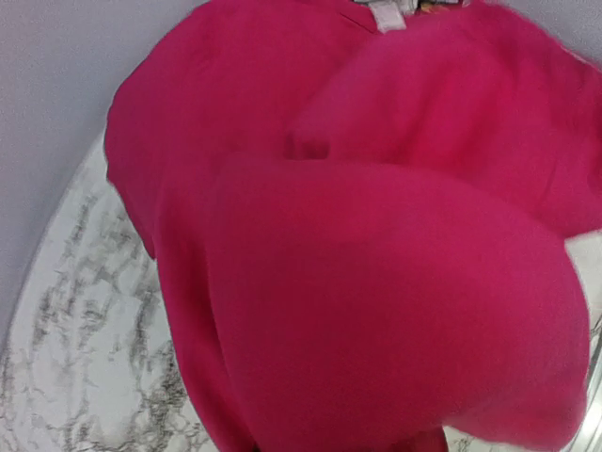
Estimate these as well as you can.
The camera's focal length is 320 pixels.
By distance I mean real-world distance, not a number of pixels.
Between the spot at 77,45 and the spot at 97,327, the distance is 37 cm.
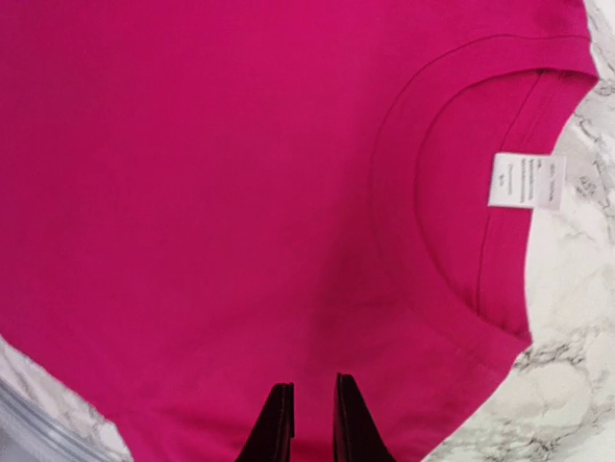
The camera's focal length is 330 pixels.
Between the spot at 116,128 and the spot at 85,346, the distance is 16 cm.
